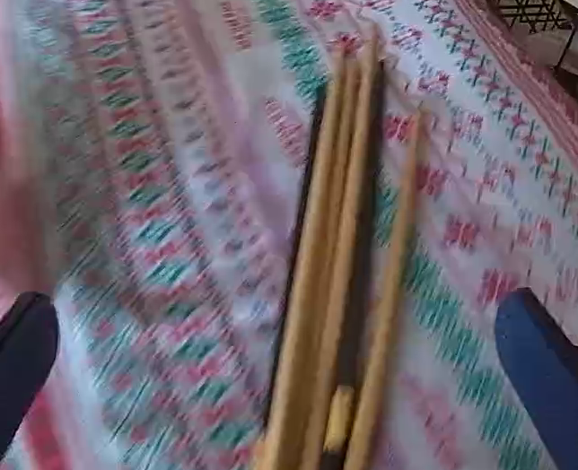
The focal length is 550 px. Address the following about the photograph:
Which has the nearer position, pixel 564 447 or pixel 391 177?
pixel 564 447

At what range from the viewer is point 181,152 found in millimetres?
237

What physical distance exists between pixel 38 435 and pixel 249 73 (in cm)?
18.6

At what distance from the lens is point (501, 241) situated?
0.222 meters

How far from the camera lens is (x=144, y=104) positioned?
0.249m

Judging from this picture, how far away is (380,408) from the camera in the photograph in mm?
193

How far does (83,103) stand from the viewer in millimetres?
247

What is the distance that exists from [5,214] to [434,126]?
189mm

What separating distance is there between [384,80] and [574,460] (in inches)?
8.31

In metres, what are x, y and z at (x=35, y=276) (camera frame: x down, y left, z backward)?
(0.020, 0.103, -0.210)

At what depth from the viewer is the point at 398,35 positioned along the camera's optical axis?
0.269 m

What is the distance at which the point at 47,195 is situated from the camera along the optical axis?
226 millimetres

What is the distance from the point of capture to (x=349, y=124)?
242mm

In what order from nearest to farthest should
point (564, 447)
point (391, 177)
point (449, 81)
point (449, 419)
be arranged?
point (564, 447), point (449, 419), point (391, 177), point (449, 81)

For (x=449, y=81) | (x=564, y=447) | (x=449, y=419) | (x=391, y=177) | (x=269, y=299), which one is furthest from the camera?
(x=449, y=81)

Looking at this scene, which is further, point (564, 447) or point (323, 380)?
point (323, 380)

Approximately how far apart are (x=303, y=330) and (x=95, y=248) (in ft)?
0.297

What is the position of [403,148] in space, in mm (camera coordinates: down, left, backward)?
(-38, -51, -239)

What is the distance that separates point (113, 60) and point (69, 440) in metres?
0.180

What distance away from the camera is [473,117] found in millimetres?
246

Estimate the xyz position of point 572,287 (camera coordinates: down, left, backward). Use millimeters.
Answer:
(26, -118, -211)

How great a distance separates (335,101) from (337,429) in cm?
14.2

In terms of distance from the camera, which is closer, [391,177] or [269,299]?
[269,299]
